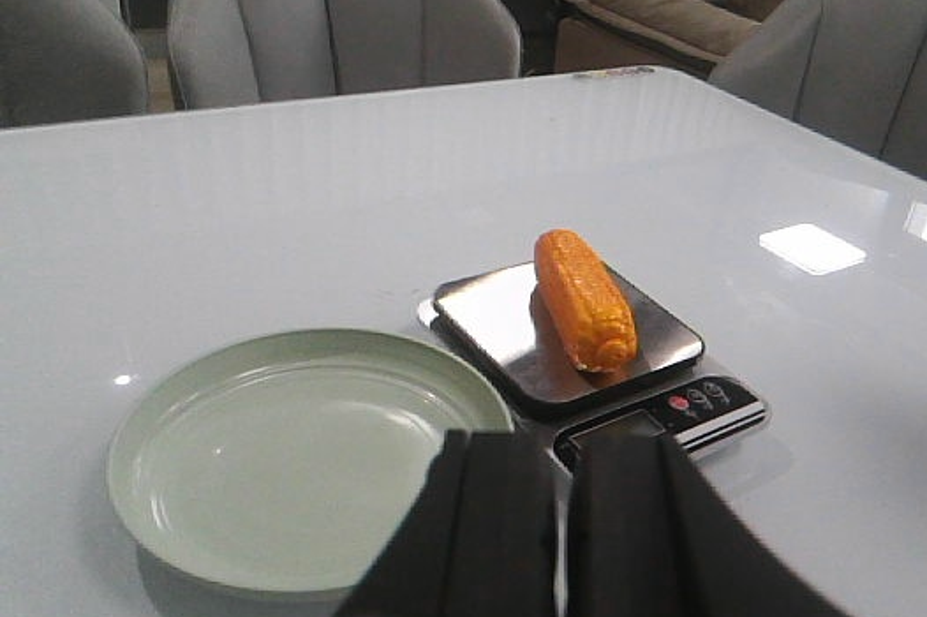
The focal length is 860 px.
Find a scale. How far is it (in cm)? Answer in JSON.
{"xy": [490, 318], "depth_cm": 54.0}
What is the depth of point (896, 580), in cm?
44.9
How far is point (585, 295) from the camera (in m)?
0.504
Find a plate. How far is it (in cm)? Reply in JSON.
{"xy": [268, 468], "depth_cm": 45.1}
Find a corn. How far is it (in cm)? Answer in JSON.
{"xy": [589, 309], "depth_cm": 49.2}
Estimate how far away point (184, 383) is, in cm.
47.3
